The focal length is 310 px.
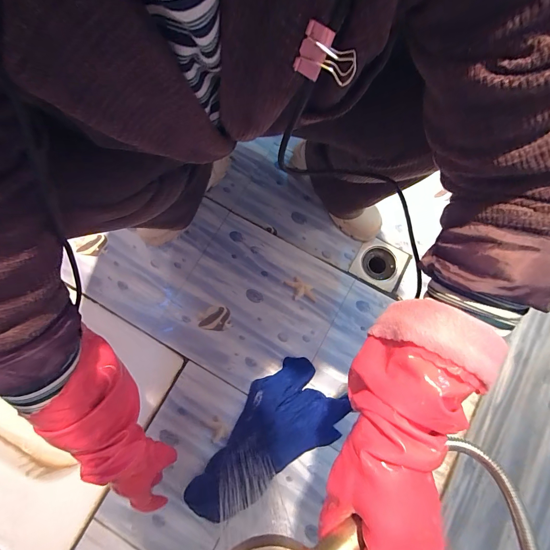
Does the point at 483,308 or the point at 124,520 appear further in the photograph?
the point at 124,520

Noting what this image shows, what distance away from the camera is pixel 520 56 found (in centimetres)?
16.7

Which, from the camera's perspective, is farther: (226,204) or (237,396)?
(226,204)

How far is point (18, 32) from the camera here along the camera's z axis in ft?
0.49

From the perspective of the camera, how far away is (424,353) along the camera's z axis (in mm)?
248

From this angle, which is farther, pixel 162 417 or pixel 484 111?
pixel 162 417

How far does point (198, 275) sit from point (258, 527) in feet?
1.47

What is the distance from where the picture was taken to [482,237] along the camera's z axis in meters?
0.24

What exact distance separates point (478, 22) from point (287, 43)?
100mm

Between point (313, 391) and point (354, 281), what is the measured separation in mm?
229

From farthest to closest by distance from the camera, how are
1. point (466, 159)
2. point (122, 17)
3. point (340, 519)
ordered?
point (340, 519)
point (466, 159)
point (122, 17)

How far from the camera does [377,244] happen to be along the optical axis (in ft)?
2.18

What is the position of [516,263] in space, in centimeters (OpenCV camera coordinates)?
(17.4, -0.8, 22.4)

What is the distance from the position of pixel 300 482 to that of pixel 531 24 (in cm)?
62.7

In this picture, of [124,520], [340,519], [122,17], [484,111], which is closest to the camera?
[122,17]

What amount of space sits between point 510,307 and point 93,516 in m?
0.69

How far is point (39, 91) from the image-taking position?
17.1 centimetres

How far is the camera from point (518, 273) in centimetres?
22.4

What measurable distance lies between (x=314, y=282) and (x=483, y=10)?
19.58 inches

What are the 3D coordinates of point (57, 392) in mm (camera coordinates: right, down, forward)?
(-217, 117, 310)

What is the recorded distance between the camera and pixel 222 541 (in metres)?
0.52

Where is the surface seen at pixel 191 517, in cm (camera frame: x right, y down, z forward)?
(-14.1, 41.1, 52.6)

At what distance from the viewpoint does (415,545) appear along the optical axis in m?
0.23
